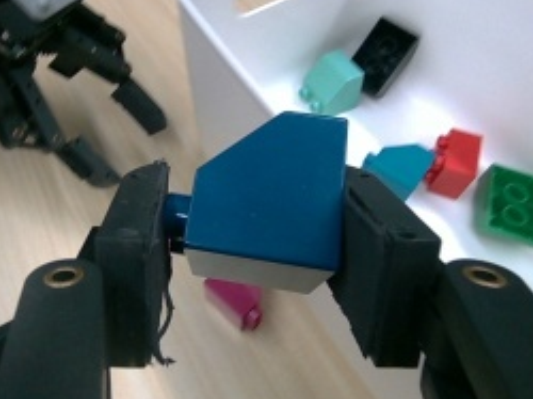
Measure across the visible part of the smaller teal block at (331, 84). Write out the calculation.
Real size ~ 4.0 cm
Opposite edges: (313, 66), (352, 105)
Size in the image = sqrt((352 - 313)**2 + (105 - 66)**2) = 55 px
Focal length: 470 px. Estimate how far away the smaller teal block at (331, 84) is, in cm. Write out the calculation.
Distance = focal length * real size / size in the image = 470 * 4.0 / 55 = 34.2 cm
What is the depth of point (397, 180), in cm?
27.7
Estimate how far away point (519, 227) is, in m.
0.266
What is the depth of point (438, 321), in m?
0.068
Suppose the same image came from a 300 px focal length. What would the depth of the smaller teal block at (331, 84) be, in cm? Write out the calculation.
Distance = focal length * real size / size in the image = 300 * 4.0 / 55 = 21.8 cm
